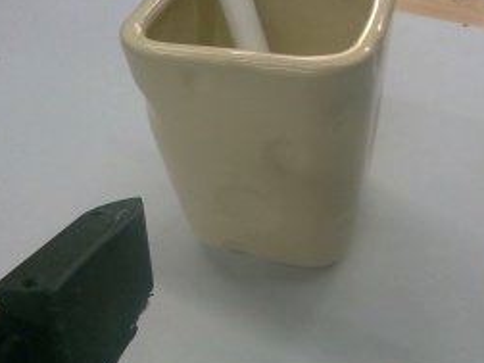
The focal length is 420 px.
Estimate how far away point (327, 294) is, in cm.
19.2
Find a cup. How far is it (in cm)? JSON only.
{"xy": [271, 135], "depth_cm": 13.2}
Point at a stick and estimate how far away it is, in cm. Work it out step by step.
Pixel: (242, 18)
Endpoints: (228, 25), (258, 16)
Size in pixels = √((258 − 228)² + (25 − 16)²) = 31 px
True size ≈ 1.2 cm
Depth = focal length × true size / size in pixels = 420 × 1.2 / 31 = 16.3 cm
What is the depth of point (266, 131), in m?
0.132
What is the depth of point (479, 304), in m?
0.188
